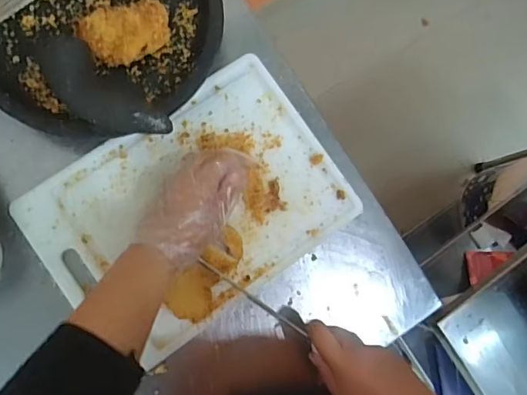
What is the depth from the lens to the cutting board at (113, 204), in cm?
57.3
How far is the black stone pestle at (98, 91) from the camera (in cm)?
51.8
